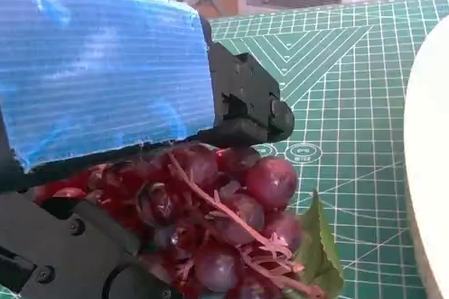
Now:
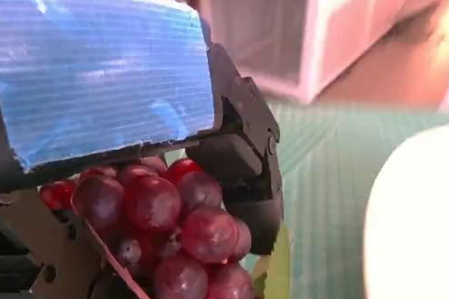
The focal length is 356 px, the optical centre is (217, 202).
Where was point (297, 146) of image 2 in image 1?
[328, 51]
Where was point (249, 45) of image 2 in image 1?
out of view
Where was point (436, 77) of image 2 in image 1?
out of view
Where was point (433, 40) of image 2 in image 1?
out of view
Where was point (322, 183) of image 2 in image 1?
[358, 87]
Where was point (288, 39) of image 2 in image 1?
out of view
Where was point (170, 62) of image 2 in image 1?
moved
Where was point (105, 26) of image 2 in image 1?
on the gripper
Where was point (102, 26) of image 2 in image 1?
on the gripper
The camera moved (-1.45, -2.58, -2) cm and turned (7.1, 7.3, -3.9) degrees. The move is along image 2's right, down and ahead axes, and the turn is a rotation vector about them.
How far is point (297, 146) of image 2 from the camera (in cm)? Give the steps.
Match in image 1: (328, 51)
Lens distortion: small
Corrected for the turn = (328, 51) rotated by (-7.1, -7.3, 3.9) degrees = (284, 110)
Shift in y = 110 − 146 = -36 px
Pixels from centre = 110 − 202 = -92 px
Depth = (focal length × move down − pixels from centre × move ahead) / shift = (356 × (-2.58) − (-92) × (-2)) / (-36) = (-918.48 − 184) / (-36) = -1102.48 / (-36) = 30.6 cm
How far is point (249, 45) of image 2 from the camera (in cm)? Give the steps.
Match in image 1: out of view, so can't triangulate
Depth by eye ≈ 180.0 cm
